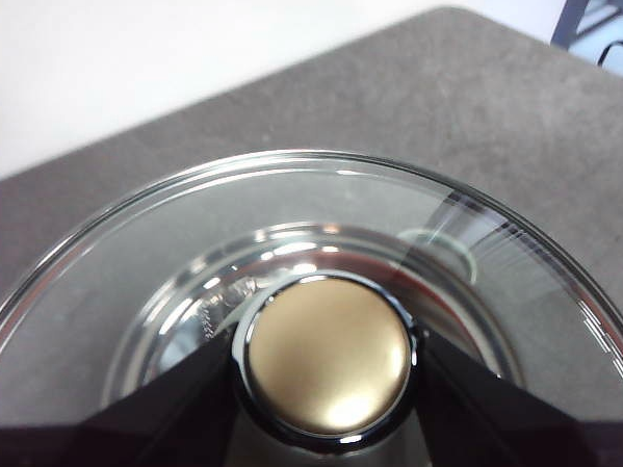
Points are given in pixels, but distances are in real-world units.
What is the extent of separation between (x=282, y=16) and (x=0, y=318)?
0.687 metres

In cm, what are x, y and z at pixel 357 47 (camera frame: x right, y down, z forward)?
(8.1, -33.0, 84.1)

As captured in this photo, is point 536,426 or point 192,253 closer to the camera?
point 536,426

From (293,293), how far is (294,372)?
0.065ft

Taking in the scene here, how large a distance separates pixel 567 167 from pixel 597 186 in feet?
0.148

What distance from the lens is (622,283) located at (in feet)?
1.613

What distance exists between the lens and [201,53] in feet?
2.274

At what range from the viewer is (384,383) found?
0.336 ft

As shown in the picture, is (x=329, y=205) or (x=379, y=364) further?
(x=329, y=205)

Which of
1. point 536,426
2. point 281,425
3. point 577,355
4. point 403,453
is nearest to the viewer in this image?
point 536,426

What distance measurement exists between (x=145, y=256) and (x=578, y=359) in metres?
0.173

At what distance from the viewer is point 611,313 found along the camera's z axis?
16.9 cm

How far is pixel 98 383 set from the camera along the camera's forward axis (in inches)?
7.04

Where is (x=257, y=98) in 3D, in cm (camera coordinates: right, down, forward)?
(-8.2, -20.7, 72.8)

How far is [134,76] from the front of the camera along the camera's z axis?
2.125 ft

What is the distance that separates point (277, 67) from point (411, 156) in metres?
0.305

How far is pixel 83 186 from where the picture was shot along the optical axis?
1.957 ft

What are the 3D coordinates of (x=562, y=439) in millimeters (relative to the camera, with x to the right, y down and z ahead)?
(34, 28, 63)

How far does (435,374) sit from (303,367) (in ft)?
0.099

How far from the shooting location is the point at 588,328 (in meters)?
0.171

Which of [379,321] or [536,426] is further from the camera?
[379,321]

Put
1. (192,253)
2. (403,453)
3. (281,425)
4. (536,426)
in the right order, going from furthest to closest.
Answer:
1. (192,253)
2. (403,453)
3. (281,425)
4. (536,426)

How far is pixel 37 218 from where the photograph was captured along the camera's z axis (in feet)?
1.844
